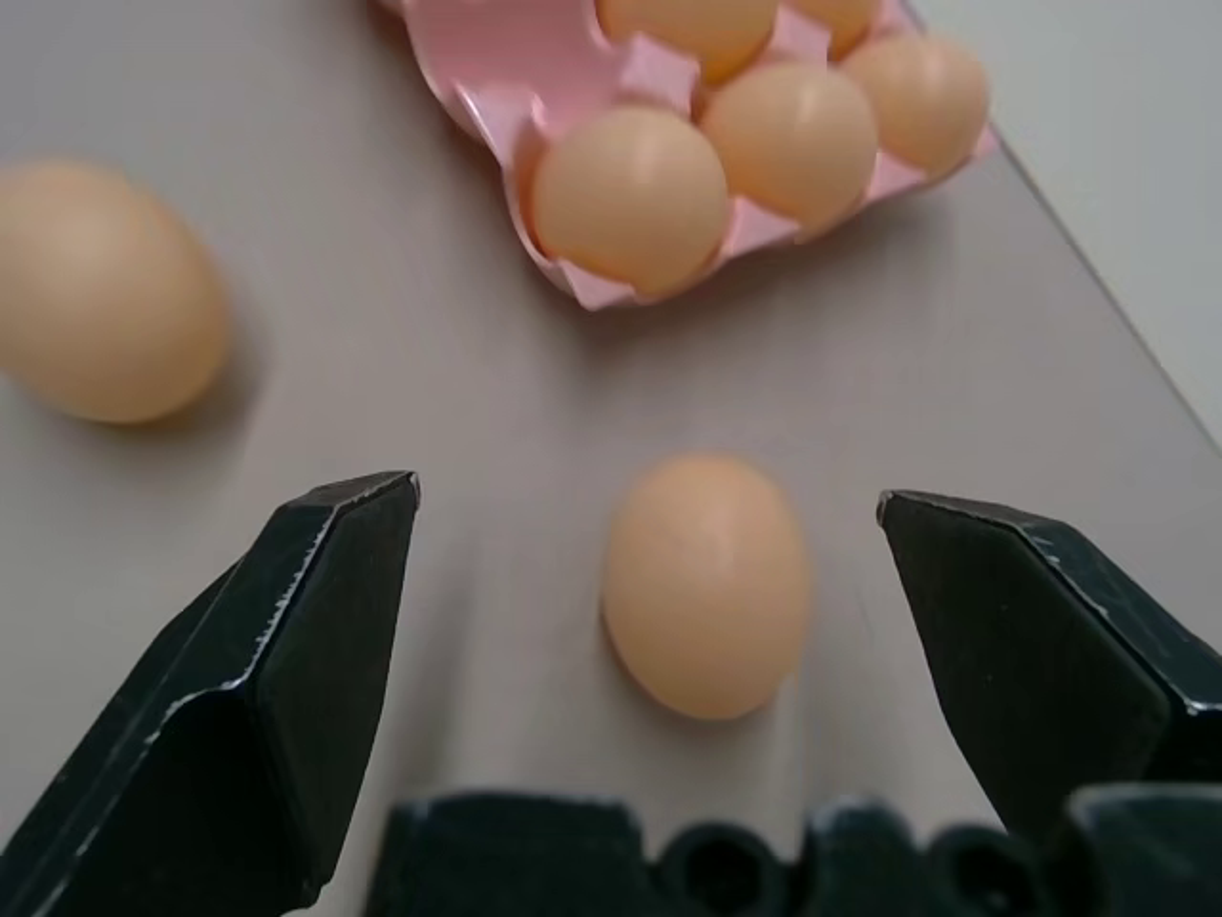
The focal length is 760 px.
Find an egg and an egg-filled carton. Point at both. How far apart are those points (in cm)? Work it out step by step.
Egg: at (707, 568), depth ~ 12.3 cm
Egg-filled carton: at (524, 71), depth ~ 16.7 cm
Offset in the image plane ~ 10.9 cm
Depth offset = 16.7 - 12.3 = 4.4 cm
Total distance = sqrt(offset in the image plane**2 + depth offset**2) = sqrt(10.9**2 + 4.4**2) = 11.8 cm
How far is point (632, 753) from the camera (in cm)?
13.5
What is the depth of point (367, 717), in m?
0.08
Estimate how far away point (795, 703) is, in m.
0.14
